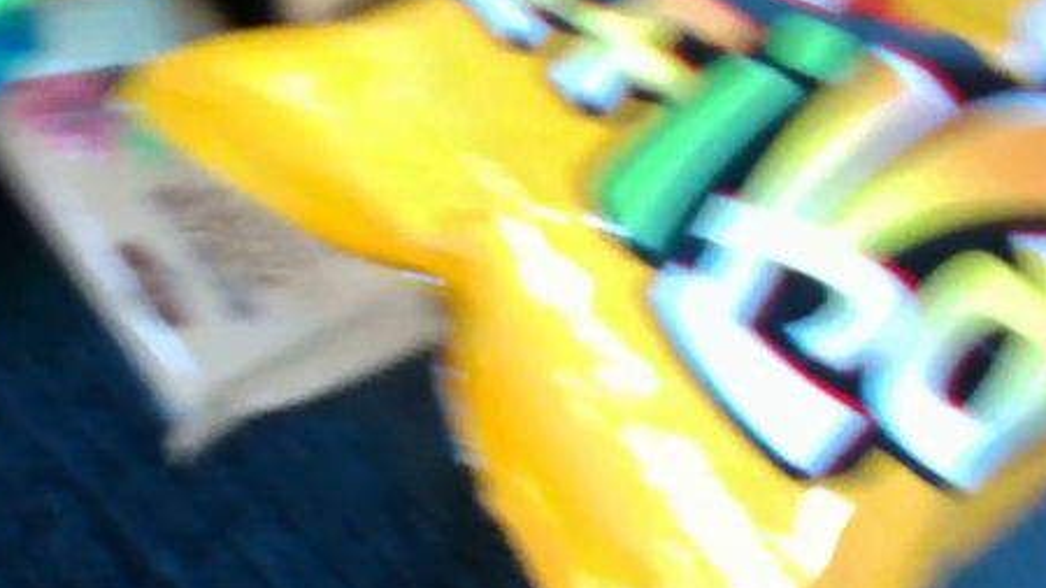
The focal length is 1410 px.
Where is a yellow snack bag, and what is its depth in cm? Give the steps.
Pixel: (779, 266)
Opposite edges: (460, 436), (997, 67)
Span in the image = √((997 - 460)² + (436 - 67)²) = 652 px
Physical span ≈ 10.2 cm
Depth = focal length · physical span / span in the image = 1410 · 10.2 / 652 = 22.1 cm
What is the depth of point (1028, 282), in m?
0.22
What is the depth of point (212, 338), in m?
0.27
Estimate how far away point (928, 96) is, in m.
0.22
